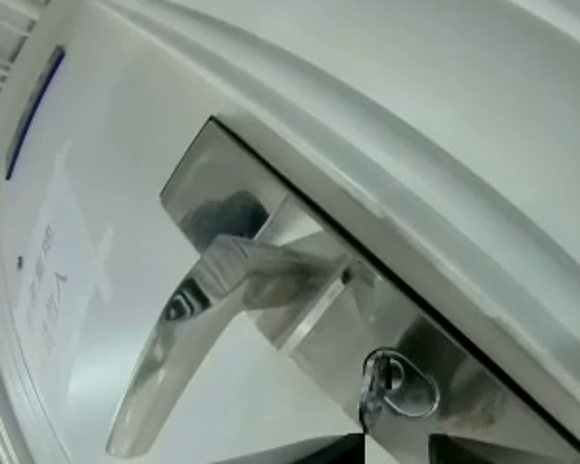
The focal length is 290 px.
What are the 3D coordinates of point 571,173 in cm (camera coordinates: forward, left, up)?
(6.5, -8.6, 2.4)

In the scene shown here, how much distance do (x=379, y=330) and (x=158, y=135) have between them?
8.92 inches

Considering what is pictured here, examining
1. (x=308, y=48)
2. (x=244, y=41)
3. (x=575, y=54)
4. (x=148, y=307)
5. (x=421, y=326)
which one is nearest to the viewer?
(x=575, y=54)

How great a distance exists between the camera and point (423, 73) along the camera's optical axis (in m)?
0.099

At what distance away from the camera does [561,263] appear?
6.7 cm

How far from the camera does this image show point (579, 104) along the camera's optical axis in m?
0.062

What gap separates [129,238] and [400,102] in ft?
0.741

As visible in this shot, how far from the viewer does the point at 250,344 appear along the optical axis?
16.7 centimetres

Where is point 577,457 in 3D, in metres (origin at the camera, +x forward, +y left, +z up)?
(0.059, -0.119, -0.096)

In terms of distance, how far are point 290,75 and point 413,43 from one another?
0.059m

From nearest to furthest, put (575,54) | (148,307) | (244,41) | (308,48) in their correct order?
(575,54), (308,48), (244,41), (148,307)

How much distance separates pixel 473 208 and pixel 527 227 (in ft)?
0.066

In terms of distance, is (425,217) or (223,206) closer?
(425,217)

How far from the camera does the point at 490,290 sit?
0.269 feet

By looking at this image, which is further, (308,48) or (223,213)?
(223,213)

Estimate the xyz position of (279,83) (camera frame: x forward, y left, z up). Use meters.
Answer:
(0.144, 0.008, 0.073)

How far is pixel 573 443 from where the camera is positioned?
0.207ft

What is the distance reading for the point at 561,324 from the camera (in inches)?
2.57

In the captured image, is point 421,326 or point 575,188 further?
point 421,326

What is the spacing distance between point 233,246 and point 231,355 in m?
0.099

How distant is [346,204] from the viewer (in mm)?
146

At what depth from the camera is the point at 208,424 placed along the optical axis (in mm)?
179

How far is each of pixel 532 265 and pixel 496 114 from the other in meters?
0.055
